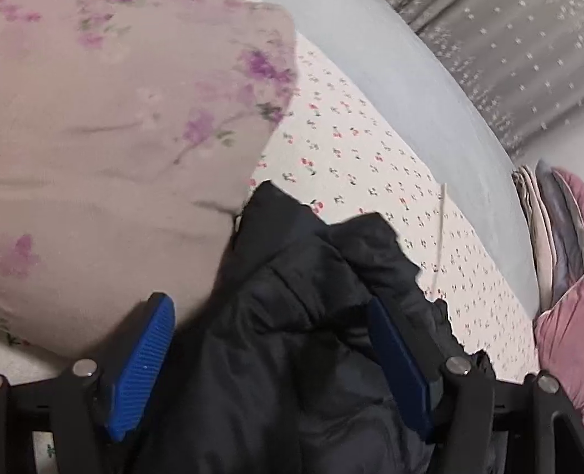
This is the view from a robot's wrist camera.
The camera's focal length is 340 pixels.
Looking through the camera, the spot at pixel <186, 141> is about 13.4cm away.
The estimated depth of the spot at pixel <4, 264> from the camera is 7.8cm.
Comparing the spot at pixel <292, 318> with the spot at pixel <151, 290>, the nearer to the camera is the spot at pixel <151, 290>.
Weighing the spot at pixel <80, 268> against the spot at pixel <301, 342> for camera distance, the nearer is the spot at pixel <80, 268>.
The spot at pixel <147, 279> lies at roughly 11.3cm from the camera.
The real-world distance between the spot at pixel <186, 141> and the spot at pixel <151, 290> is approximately 6.2cm.
